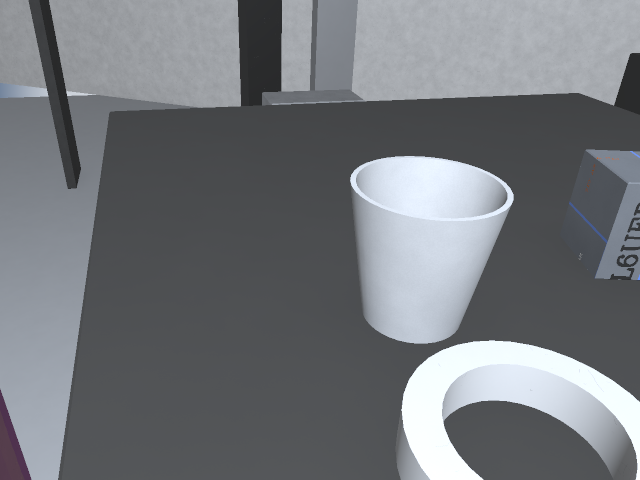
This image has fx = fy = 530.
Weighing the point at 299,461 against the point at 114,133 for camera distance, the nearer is the point at 299,461.
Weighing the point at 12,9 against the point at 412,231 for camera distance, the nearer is the point at 412,231.
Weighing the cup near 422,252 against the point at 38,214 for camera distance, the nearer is the cup near 422,252.
